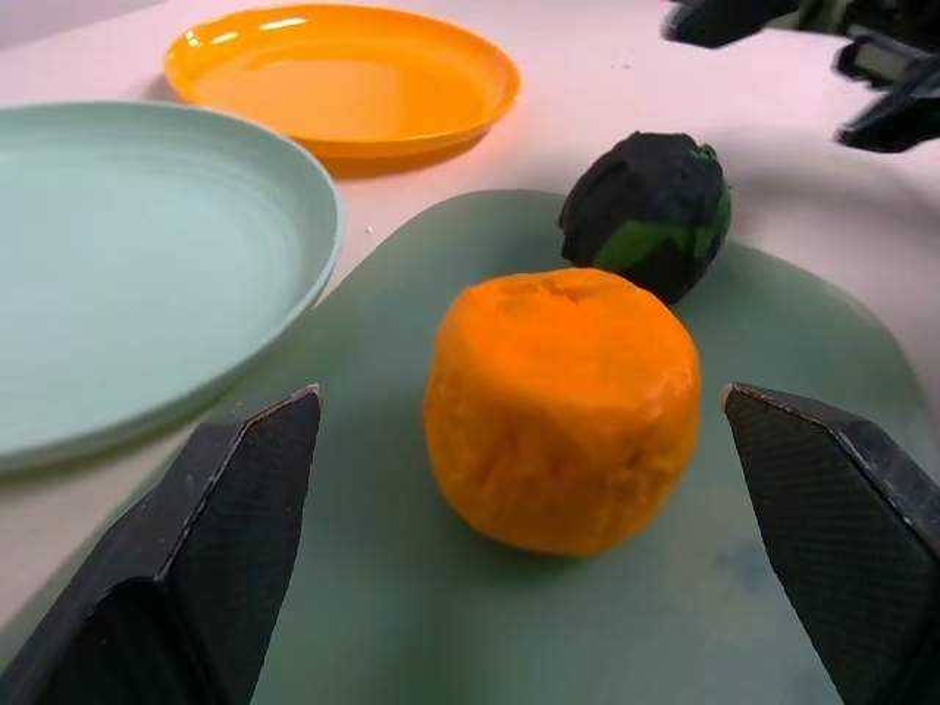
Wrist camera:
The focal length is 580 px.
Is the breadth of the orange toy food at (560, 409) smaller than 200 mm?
Yes.
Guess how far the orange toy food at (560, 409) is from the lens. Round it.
Its depth is about 11 cm.
